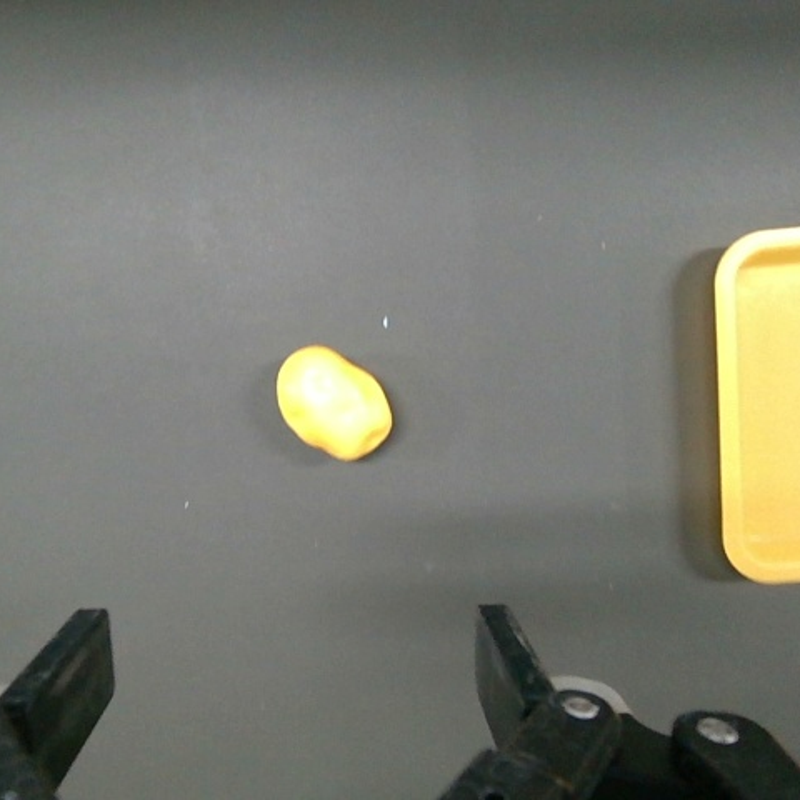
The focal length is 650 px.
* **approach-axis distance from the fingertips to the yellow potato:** 30.2 cm
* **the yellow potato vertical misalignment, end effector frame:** Up 3.8 cm
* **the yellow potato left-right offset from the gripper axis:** Right 0.8 cm
